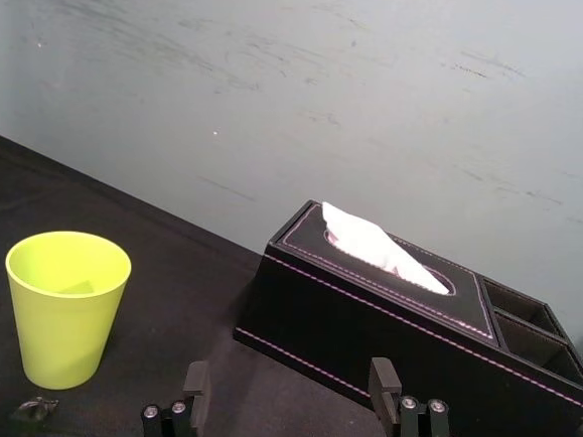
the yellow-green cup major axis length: 9 cm
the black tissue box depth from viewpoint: 26 cm
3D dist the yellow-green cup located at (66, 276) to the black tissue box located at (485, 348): 27 cm
